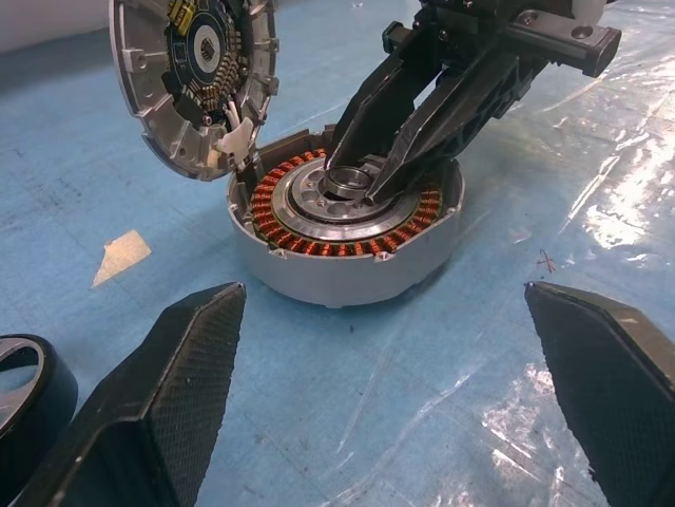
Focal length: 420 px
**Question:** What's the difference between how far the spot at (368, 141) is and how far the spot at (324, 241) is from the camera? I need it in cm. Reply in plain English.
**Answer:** The offset in depth of the spot at (368, 141) relative to the spot at (324, 241) is 2.3 centimetres.

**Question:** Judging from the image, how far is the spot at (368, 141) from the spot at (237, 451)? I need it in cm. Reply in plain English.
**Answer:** From the spot at (368, 141) to the spot at (237, 451) it is 12.7 centimetres.

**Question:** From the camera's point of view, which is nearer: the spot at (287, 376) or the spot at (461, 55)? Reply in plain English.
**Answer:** Looking at the spot at (287, 376) and the spot at (461, 55), the camera sits closer to the spot at (287, 376).

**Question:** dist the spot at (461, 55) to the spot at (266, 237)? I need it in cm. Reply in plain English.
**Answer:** The 3D distance between the spot at (461, 55) and the spot at (266, 237) comes to 10.8 centimetres.

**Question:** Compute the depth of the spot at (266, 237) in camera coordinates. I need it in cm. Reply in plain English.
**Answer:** Relative to the camera, the spot at (266, 237) sits at a depth of 15.3 centimetres.

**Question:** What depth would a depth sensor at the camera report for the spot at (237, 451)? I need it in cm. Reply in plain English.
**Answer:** The distance from the camera to the spot at (237, 451) is 12.5 centimetres.

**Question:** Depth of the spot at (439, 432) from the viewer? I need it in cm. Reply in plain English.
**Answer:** The z-distance from the camera to the spot at (439, 432) is 12.4 centimetres.

